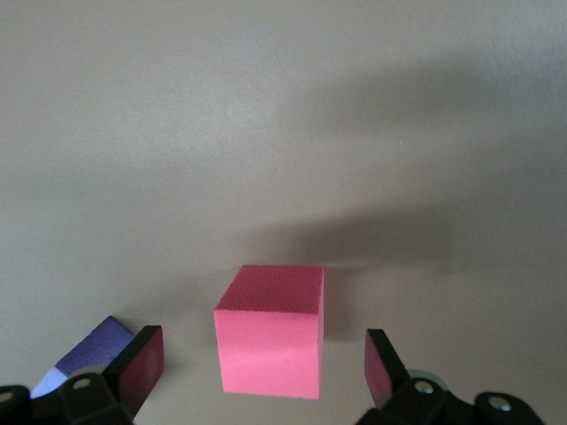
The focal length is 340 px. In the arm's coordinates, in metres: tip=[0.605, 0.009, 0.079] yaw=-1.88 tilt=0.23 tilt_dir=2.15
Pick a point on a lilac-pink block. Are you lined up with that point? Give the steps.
Lilac-pink block: pixel (268, 313)
Going straight down, the gripper lands at: (275, 314)
Gap right in the image ≈ -0.003 m
Gap up in the image ≈ 0.001 m
Image right, in the arm's axes = (cos(yaw), sin(yaw)) = (cos(-1.88), sin(-1.88)) = (-0.304, -0.953)
Image up, in the arm's axes = (-sin(yaw), cos(yaw)) = (0.953, -0.304)
Move = gap right * image right + gap up * image up = -0.003 * (-0.304, -0.953) + 0.001 * (0.953, -0.304) = (0.002, 0.003) m
New position = tip + move = (0.605, 0.009) + (0.002, 0.003) = (0.607, 0.012) m
Distance to move = sqrt(0.002^2 + 0.003^2) = 0.004 m
Lined up (within 0.02 m)? 0.004 < 0.02, so yes
